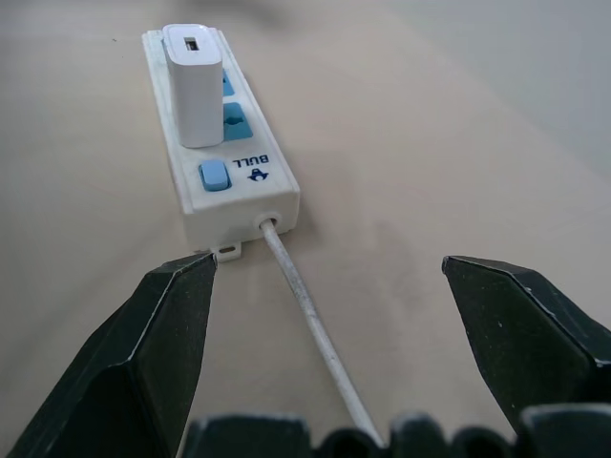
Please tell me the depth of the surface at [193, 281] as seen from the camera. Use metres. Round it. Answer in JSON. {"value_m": 0.08}
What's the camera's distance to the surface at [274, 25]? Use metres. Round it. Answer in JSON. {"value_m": 0.34}
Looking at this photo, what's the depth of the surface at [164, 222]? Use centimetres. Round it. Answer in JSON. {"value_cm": 20}
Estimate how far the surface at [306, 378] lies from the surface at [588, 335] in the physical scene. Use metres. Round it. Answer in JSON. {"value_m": 0.11}
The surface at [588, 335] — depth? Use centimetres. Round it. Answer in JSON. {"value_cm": 6}
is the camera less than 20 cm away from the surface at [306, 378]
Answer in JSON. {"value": true}
